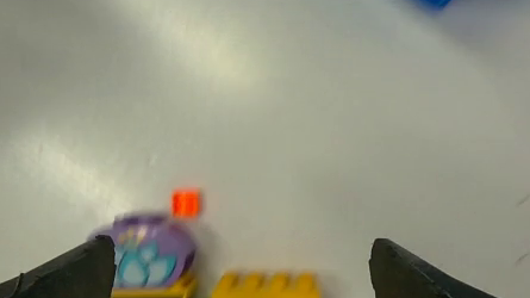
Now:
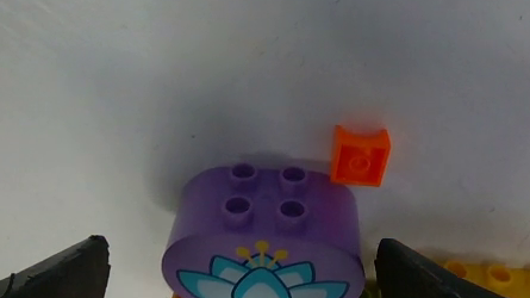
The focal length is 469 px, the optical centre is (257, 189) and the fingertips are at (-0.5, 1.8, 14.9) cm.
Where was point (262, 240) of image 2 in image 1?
[131, 229]
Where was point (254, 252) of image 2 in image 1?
[127, 236]
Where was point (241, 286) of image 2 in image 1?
[121, 267]
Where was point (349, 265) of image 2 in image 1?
[175, 242]
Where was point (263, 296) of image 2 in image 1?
[134, 273]
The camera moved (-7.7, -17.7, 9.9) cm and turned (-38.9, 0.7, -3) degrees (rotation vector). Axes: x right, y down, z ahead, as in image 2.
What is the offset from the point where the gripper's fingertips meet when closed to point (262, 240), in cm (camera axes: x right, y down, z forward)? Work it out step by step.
Match in image 1: (131, 229)
Lens distortion: small
Without the rotation = (131, 229) rotated by (38.9, -0.7, 3) degrees = (105, -137)
Disparity in y = -137 − 240 = -377 px
Pixels from centre = -137 − 189 = -326 px
Depth = (focal length × move down − pixels from centre × move ahead) ÷ disparity = (469 × (-17.7) − (-326) × 9.9) ÷ (-377) = (-8301.3 − (-3227.4)) ÷ (-377) = -5073.9 ÷ (-377) = 13.5 cm
Right of the camera = (x − centre x) × depth ÷ focal length = (262 − 257) × 13.5 ÷ 469 = 0.1 cm
Down from the camera = (y − centre y) × depth ÷ focal length = (240 − 189) × 13.5 ÷ 469 = 1.5 cm
Offset = (right, down, depth) − fingertips = (0.1, 1.5, 13.5) − (-0.5, 1.8, 14.9) = (0.6, -0.3, -1.4) cm
Between the fingers? maybe
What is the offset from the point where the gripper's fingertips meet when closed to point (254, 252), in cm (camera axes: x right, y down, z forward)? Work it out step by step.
Match in image 1: (127, 236)
Lens distortion: small
Without the rotation = (127, 236) rotated by (38.9, -0.7, 3) degrees = (102, -128)
Disparity in y = -128 − 252 = -380 px
Pixels from centre = -128 − 189 = -317 px
Depth = (focal length × move down − pixels from centre × move ahead) ÷ disparity = (469 × (-17.7) − (-317) × 9.9) ÷ (-380) = (-8301.3 − (-3138.3)) ÷ (-380) = -5163 ÷ (-380) = 13.6 cm
Right of the camera = (x − centre x) × depth ÷ focal length = (254 − 257) × 13.6 ÷ 469 = -0.1 cm
Down from the camera = (y − centre y) × depth ÷ focal length = (252 − 189) × 13.6 ÷ 469 = 1.8 cm
Offset = (right, down, depth) − fingertips = (-0.1, 1.8, 13.6) − (-0.5, 1.8, 14.9) = (0.4, 0.0, -1.3) cm
Between the fingers? maybe
